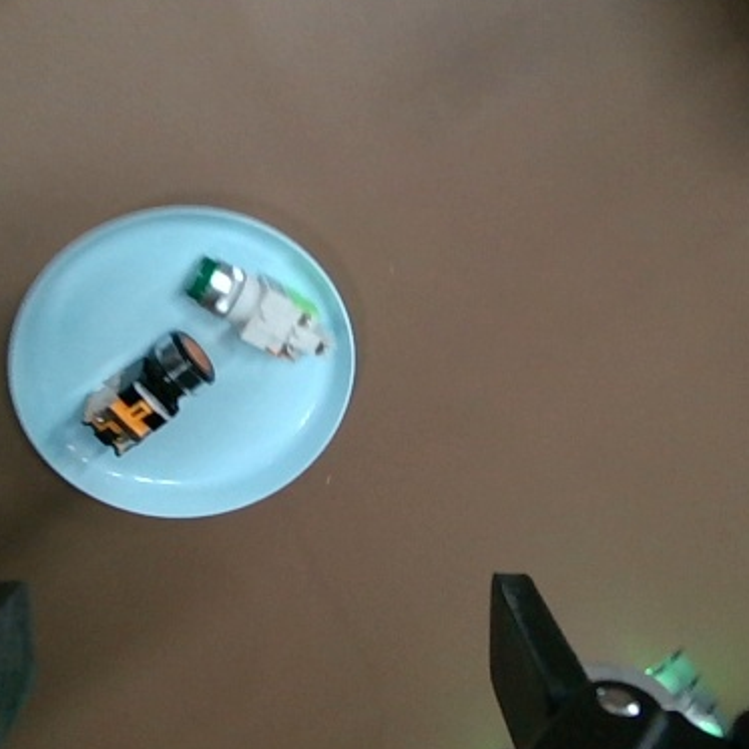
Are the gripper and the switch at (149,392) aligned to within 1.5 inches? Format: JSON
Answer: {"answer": false}
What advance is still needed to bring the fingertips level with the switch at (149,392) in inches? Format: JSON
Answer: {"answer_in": 9.4}
